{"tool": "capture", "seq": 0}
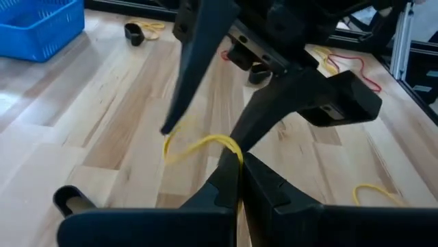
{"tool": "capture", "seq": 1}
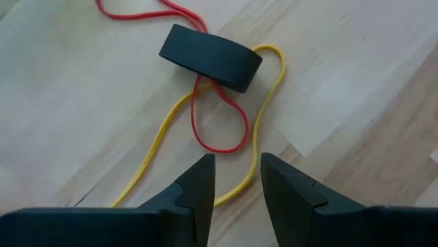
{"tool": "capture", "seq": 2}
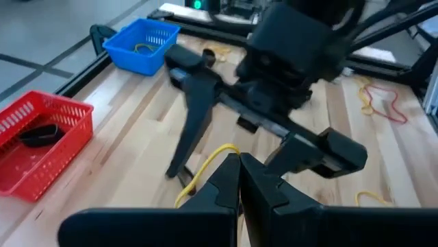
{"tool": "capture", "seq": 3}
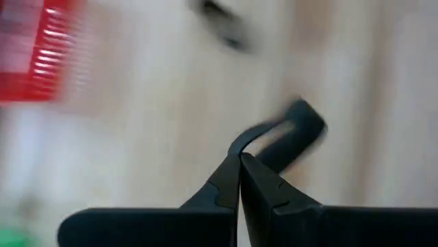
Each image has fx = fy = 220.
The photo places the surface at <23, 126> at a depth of 252 mm.
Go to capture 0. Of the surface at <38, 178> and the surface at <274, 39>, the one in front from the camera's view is the surface at <274, 39>.
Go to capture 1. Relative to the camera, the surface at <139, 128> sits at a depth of 134 mm.
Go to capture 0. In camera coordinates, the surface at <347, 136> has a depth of 305 mm.
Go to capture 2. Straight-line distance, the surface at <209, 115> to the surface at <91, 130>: 263 mm.
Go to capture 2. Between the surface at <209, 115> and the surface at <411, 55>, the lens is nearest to the surface at <209, 115>.
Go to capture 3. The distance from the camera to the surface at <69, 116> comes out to 239 mm.
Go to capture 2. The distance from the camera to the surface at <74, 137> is 317 mm.
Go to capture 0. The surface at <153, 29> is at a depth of 446 mm.
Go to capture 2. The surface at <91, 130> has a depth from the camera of 355 mm.
